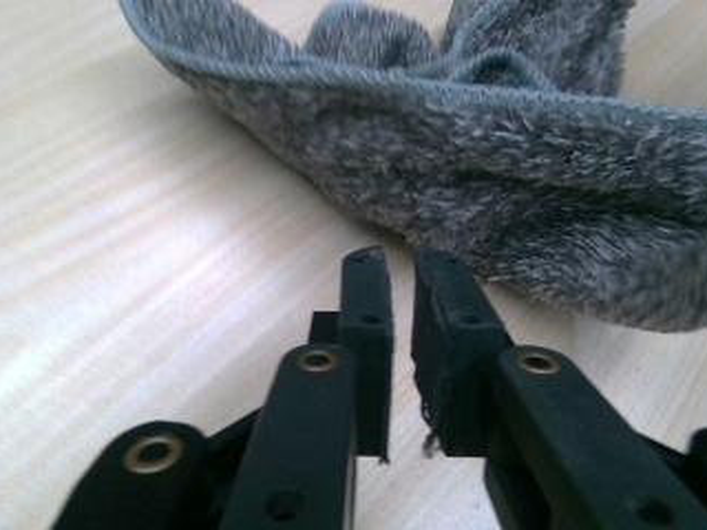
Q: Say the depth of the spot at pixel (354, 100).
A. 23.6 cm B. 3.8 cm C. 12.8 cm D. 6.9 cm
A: C
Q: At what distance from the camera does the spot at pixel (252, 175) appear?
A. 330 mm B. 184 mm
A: B
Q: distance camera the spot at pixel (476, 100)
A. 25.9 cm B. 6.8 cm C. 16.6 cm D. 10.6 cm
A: D
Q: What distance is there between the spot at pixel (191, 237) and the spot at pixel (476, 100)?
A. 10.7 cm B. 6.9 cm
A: A
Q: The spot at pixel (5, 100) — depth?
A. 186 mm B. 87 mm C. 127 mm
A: A
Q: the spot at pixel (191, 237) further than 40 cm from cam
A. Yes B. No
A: B
